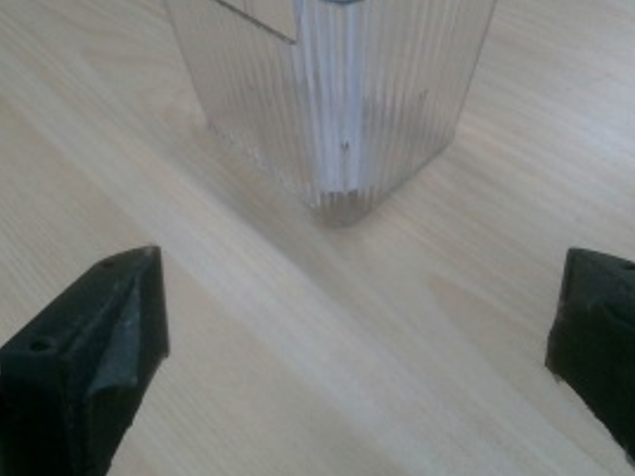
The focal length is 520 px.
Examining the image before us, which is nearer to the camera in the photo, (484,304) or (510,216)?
(484,304)

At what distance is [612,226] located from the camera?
0.216 m

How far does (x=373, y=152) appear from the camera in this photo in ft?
0.616

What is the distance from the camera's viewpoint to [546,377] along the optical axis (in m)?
0.181

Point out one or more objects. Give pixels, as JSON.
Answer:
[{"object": "clear ribbed plastic cup", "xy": [332, 72]}]

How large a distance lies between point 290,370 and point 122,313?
11.5 centimetres

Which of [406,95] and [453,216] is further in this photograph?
[453,216]

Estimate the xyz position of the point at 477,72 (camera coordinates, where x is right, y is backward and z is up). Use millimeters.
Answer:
(85, -274, 88)

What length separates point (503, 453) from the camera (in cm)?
16.8

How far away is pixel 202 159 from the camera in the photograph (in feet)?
0.808

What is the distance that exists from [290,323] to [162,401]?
5.4cm

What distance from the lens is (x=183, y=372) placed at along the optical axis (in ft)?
0.614

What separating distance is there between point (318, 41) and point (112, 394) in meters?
0.109

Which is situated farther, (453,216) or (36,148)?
(36,148)

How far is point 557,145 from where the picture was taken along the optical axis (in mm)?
242

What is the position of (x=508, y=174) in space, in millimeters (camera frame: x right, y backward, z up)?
(86, -233, 29)

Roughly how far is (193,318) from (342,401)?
0.215 ft

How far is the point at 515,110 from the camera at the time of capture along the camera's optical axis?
0.257m
